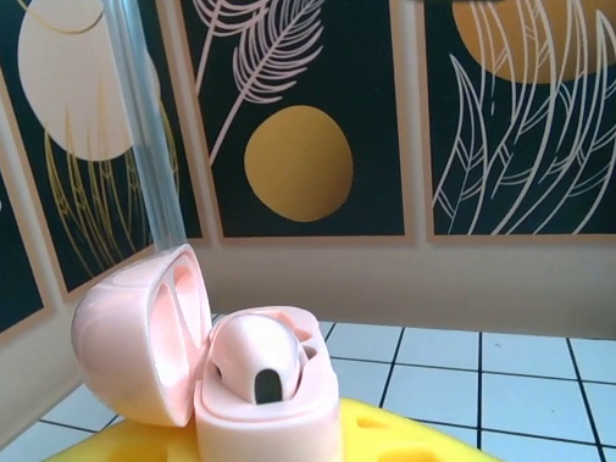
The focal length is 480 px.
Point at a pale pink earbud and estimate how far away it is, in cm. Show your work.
Position in the image: (256, 355)
Edges: (212, 346), (300, 371)
Size in the image = √((300 − 212)² + (371 − 346)²) = 91 px
True size ≈ 1.3 cm
Depth = focal length × true size / size in the image = 480 × 1.3 / 91 = 6.9 cm
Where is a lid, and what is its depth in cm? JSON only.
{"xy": [143, 322], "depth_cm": 6.6}
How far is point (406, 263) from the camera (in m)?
0.730
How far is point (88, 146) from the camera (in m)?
0.716
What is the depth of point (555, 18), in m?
0.556
